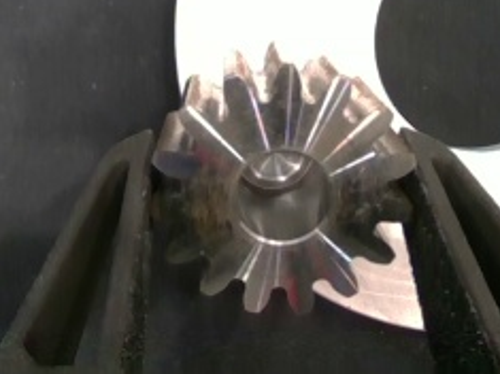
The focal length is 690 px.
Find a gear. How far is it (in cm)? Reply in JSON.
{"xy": [281, 156], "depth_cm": 10.6}
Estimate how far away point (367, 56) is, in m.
0.148
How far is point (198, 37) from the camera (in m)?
0.146
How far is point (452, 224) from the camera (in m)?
0.095
